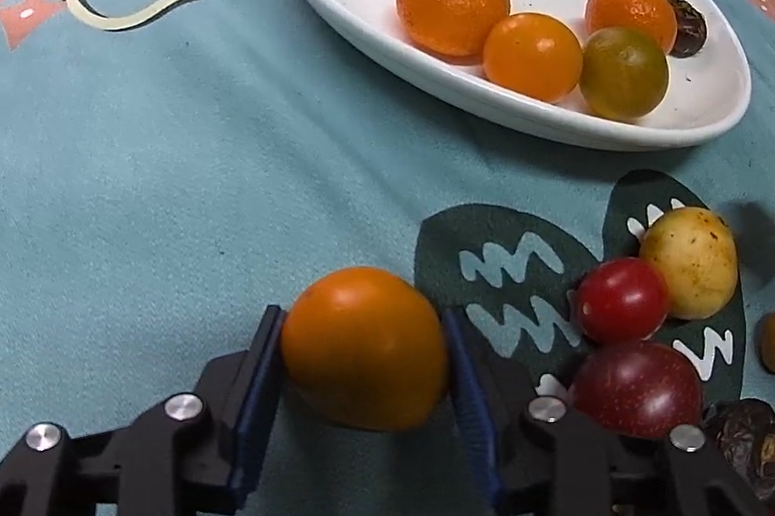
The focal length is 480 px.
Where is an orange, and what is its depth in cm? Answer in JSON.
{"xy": [365, 348], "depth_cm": 9.7}
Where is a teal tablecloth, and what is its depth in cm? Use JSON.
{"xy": [50, 183], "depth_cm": 13.7}
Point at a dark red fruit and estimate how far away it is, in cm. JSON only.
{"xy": [638, 389], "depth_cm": 9.5}
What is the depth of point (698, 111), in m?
0.183
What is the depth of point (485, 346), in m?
0.100
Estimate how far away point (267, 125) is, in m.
0.161
